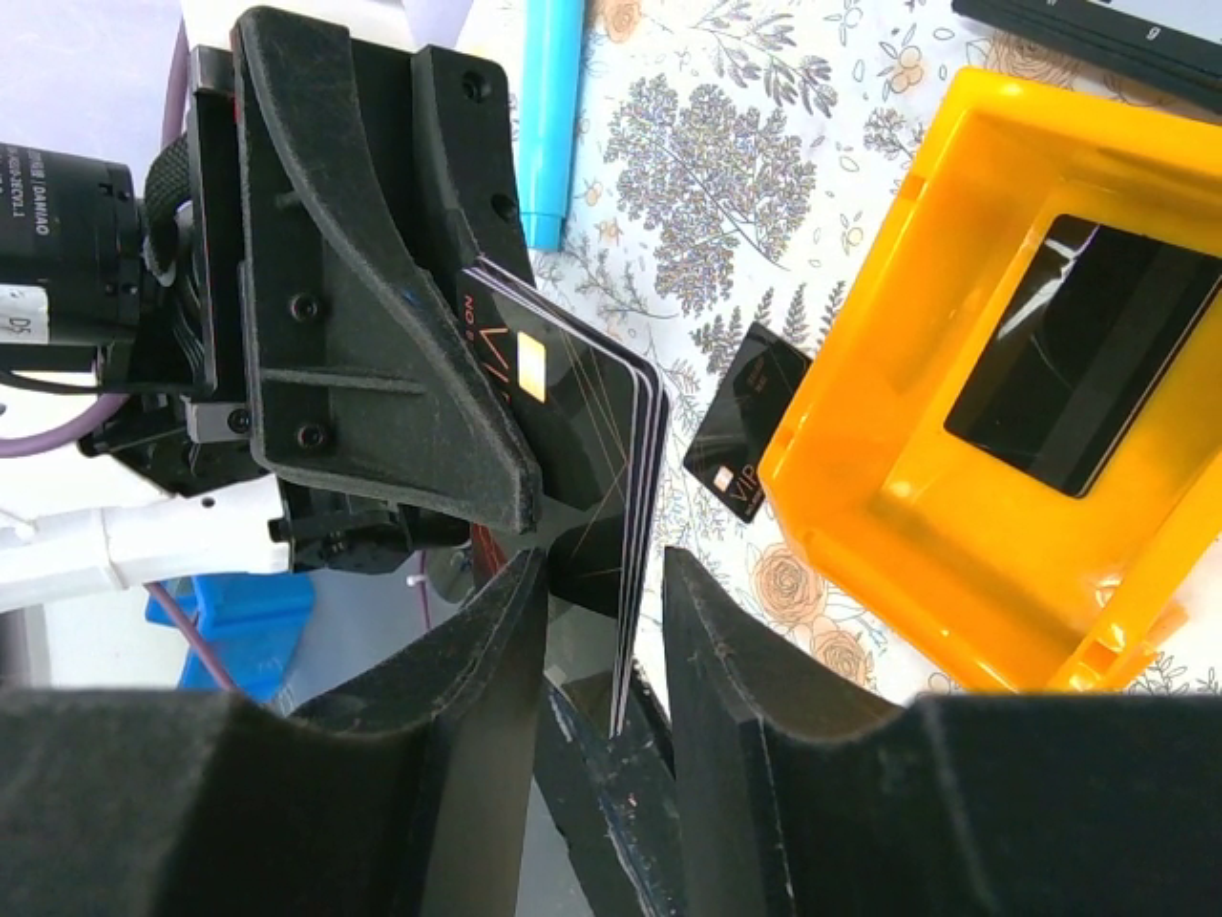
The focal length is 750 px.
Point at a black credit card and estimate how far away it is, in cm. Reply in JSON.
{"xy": [766, 373], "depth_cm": 36.0}
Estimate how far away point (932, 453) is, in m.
0.297
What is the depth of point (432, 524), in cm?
49.7
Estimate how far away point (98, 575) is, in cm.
38.7
